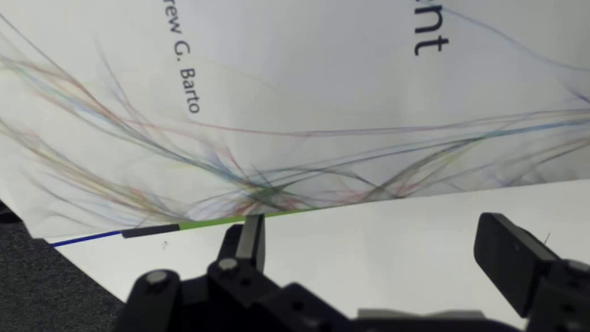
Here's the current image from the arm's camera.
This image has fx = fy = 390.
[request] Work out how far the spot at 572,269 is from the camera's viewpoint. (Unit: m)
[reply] In camera coordinates, the spot at 572,269 has a depth of 0.109 meters.
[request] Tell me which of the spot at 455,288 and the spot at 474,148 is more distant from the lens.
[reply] Of the pair the spot at 455,288 and the spot at 474,148, the one farther out is the spot at 455,288.
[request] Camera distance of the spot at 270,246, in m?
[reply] The camera sees the spot at 270,246 at a depth of 0.244 meters.
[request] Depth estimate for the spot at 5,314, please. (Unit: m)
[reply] The range from the camera to the spot at 5,314 is 1.219 meters.
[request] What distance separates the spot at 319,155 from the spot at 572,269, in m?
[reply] The straight-line distance between the spot at 319,155 and the spot at 572,269 is 0.083 meters.
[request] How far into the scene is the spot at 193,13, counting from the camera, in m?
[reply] The depth of the spot at 193,13 is 0.120 meters.
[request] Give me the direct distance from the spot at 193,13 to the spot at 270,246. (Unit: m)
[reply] A string stretched from the spot at 193,13 to the spot at 270,246 would measure 0.159 meters.
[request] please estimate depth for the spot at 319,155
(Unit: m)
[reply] The depth of the spot at 319,155 is 0.139 meters.
